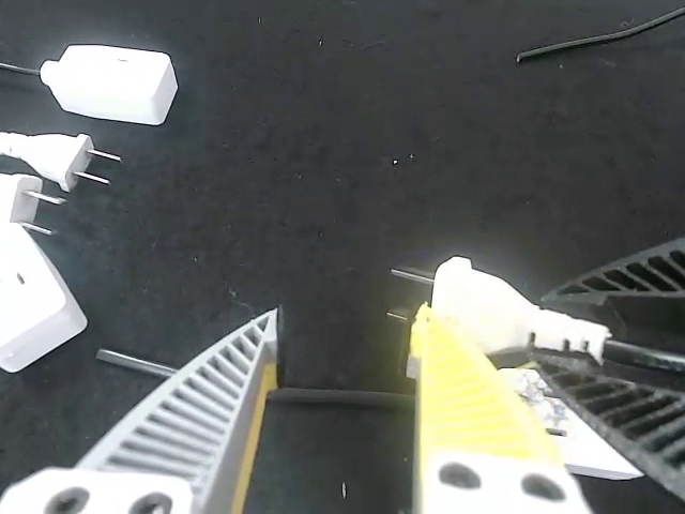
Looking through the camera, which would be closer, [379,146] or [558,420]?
[558,420]

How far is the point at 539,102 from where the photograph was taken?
10.36 inches

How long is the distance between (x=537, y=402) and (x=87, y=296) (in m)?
0.167

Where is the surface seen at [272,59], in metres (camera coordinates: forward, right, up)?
(0.268, -0.032, 0.104)

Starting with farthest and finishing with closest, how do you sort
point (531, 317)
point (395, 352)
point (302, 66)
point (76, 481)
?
point (302, 66)
point (395, 352)
point (531, 317)
point (76, 481)

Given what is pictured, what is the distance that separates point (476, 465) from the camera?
7.5cm

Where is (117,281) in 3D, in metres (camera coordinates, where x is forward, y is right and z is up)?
(0.193, -0.084, -0.012)

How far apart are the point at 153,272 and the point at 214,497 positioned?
136 millimetres

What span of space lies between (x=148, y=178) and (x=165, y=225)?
0.028 m

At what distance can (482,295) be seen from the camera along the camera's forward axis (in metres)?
0.118

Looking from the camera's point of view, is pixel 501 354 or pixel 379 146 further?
pixel 379 146

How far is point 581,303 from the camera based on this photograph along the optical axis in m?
0.114

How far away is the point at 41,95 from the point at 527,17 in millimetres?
279

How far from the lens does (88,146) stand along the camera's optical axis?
0.217m

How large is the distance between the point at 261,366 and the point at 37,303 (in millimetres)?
102

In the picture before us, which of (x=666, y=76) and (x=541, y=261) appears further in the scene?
(x=666, y=76)

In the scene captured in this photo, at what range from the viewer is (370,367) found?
0.182m

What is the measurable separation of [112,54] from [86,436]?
17.1 centimetres

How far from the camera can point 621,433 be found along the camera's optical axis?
0.088 meters

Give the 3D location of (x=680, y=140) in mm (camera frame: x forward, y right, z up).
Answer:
(255, 184, 57)

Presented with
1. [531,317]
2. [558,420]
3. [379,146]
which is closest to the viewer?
[531,317]

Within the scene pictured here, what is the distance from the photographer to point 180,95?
24.9 centimetres

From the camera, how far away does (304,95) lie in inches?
10.02
